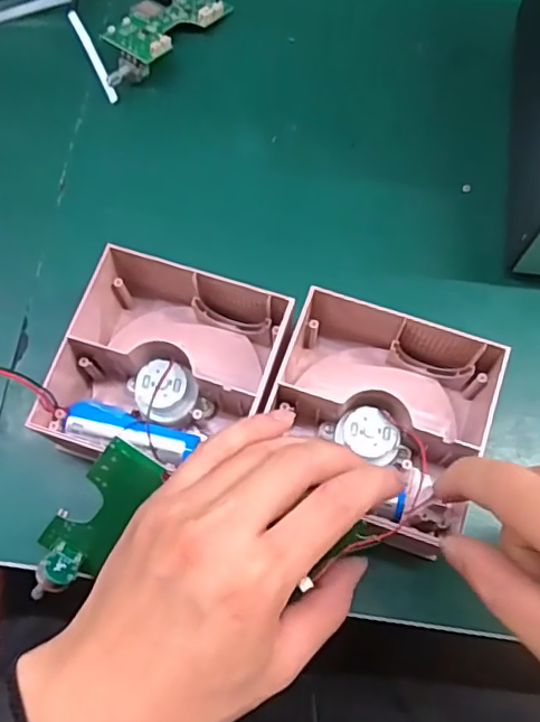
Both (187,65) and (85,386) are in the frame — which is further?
(187,65)

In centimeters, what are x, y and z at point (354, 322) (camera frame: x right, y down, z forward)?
(4.4, -1.9, 32.7)

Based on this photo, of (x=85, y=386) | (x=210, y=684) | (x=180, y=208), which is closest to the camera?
(x=210, y=684)

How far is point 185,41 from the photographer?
1.370 feet

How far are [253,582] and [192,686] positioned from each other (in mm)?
41

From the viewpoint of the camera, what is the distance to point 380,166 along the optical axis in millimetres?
386

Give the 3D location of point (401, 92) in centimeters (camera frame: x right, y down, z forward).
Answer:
(8.2, -16.6, 39.9)

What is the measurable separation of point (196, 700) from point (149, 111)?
33.8cm

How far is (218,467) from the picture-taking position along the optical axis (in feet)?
0.853

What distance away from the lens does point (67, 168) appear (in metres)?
0.392

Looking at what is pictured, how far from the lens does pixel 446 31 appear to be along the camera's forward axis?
0.412m

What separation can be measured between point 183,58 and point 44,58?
91mm

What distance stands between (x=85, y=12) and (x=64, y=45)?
0.97 inches

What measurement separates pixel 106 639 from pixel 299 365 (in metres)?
0.172

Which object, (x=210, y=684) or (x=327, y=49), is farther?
(x=327, y=49)

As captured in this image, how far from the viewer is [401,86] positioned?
0.400 meters

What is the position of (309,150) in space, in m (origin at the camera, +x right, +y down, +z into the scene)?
(0.024, -0.128, 0.392)

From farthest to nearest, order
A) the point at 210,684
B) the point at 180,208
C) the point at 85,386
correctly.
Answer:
the point at 180,208
the point at 85,386
the point at 210,684

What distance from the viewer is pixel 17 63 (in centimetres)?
42.3

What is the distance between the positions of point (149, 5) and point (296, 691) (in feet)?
1.545

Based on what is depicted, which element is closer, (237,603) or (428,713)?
(237,603)

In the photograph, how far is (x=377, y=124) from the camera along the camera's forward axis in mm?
393

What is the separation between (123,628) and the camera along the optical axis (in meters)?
0.225
